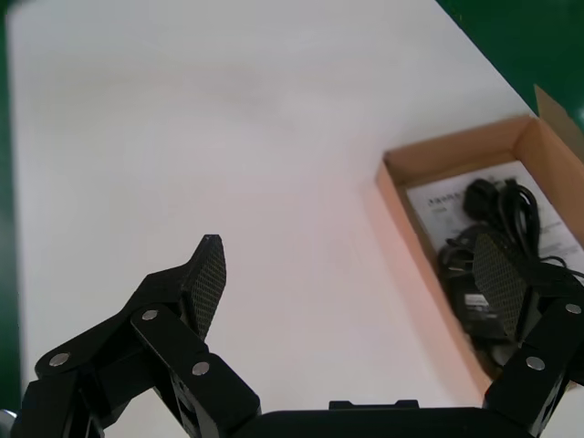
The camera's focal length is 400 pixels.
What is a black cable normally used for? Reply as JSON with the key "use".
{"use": "carrying electrical power or signals"}

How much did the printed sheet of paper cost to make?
Can't tell from the photo.

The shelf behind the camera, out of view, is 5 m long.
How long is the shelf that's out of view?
5 m.

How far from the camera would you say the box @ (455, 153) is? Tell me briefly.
Somewhere near 41.9cm.

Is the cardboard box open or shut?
Open.

